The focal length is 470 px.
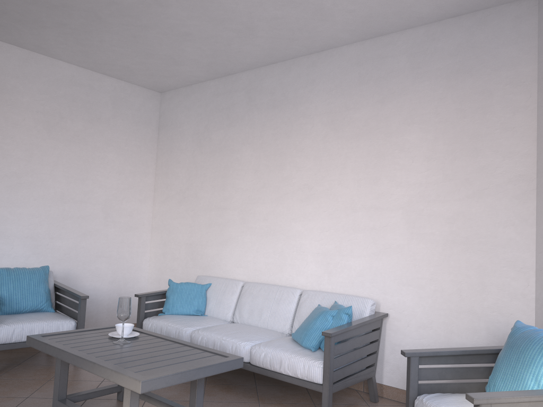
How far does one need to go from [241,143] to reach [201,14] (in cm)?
147

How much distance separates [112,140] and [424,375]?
414 cm

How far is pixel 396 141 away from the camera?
3734 mm

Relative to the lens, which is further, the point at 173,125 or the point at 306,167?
the point at 173,125

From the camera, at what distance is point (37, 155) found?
468 centimetres

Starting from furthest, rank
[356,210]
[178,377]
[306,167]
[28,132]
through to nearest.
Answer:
[28,132] > [306,167] > [356,210] > [178,377]

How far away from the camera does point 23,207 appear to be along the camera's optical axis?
4.58 metres

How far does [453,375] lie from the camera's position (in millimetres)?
2618

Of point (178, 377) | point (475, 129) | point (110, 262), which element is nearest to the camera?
point (178, 377)

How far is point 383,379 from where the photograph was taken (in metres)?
3.63

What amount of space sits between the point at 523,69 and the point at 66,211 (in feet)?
14.2

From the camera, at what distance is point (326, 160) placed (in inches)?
164

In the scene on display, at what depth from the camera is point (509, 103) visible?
3.22 metres

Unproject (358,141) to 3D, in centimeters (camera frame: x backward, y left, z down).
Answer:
(-396, -73, -52)

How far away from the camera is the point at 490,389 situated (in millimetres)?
2351

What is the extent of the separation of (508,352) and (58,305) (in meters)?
3.91

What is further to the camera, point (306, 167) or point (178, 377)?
point (306, 167)

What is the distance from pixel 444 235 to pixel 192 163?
9.69 ft

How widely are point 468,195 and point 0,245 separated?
4.11 metres

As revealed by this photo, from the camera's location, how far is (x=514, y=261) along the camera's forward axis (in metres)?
3.12

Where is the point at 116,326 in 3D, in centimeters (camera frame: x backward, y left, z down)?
(-314, 104, 82)

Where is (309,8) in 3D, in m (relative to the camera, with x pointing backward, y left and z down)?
(-3.51, -0.28, -1.45)

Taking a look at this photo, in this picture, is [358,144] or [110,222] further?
[110,222]
